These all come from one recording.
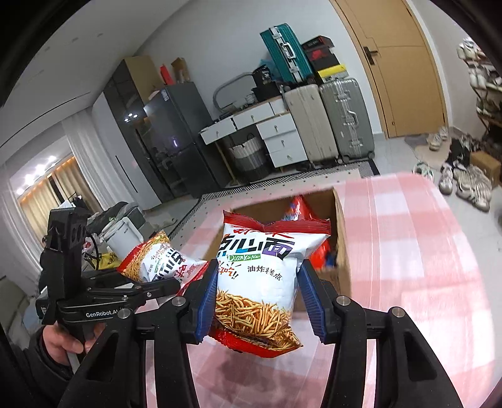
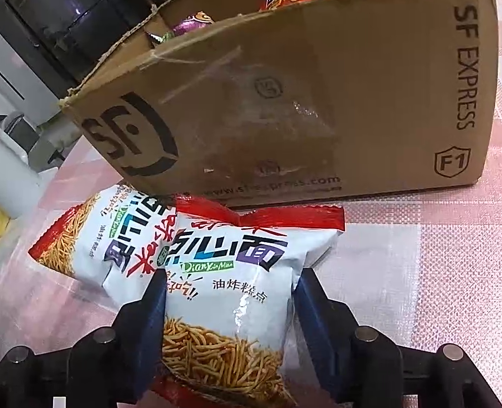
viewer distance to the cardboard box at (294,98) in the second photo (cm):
10.6
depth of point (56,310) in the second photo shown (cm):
22.9
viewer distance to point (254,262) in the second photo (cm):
10.4
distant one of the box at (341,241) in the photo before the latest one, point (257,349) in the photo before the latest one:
box at (341,241) in the photo before the latest one
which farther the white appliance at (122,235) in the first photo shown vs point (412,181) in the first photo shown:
white appliance at (122,235) in the first photo shown
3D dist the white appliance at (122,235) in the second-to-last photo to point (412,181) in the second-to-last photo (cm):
106.3
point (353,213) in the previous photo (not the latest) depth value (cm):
37.2
